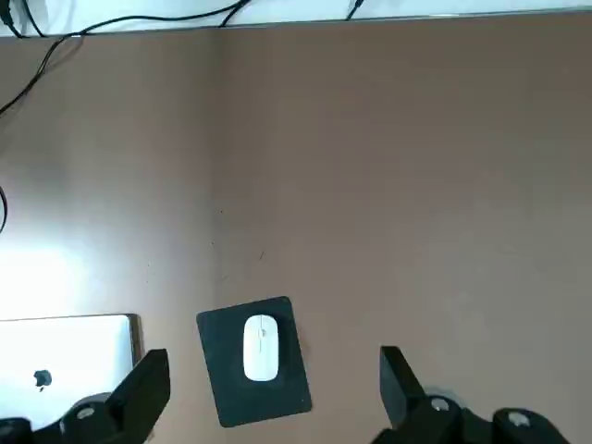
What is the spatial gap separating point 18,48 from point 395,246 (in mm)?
702

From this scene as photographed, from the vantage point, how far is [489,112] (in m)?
0.589

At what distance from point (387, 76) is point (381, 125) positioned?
81 millimetres

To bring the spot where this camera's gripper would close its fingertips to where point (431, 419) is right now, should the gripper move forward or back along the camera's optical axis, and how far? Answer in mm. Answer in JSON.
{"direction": "back", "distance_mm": 67}

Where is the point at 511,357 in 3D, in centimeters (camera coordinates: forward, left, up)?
(61.1, -36.9, -23.0)

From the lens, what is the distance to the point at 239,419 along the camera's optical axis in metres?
0.616

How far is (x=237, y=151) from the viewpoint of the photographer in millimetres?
593

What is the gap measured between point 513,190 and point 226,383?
588 millimetres

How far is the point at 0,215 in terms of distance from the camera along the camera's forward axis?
597mm

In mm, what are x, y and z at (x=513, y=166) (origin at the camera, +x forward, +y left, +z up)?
(594, -362, 96)

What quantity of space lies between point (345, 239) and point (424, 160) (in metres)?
0.184

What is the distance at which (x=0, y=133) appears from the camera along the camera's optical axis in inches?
23.28

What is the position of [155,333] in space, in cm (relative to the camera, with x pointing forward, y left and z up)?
(60.9, 24.1, -18.8)

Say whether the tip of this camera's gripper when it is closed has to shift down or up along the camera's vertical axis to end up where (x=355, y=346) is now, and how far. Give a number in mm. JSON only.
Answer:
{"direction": "down", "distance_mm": 155}

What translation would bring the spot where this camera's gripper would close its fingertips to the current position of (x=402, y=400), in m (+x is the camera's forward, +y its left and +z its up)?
(-0.050, -0.040, 0.002)

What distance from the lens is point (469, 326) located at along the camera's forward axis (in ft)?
1.994

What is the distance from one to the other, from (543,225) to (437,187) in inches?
7.53

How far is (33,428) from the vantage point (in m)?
0.606

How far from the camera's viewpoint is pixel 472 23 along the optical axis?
58.2 centimetres

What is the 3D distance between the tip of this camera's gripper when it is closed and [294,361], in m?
0.490

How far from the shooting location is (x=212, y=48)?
58.4 cm

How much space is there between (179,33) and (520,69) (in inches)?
22.16
